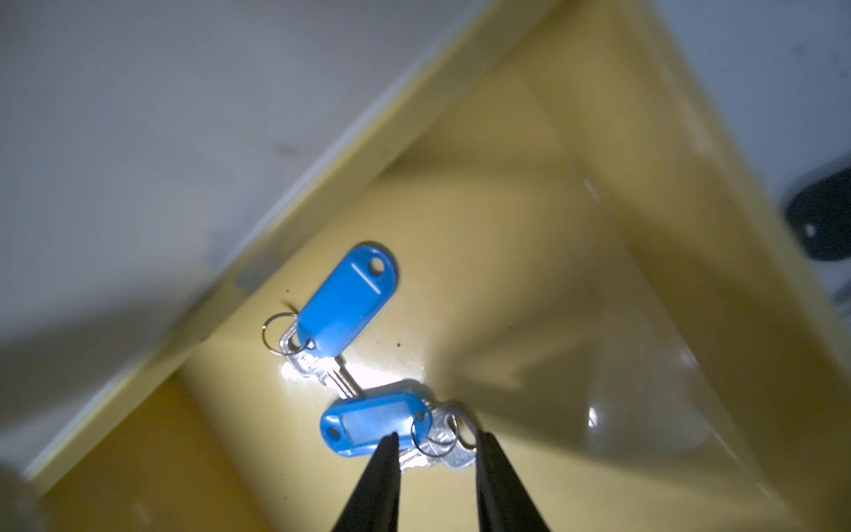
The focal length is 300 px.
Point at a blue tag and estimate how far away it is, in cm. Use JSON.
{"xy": [341, 309], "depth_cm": 12.0}
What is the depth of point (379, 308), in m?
0.12
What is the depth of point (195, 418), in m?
0.14
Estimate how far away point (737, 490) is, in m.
0.10
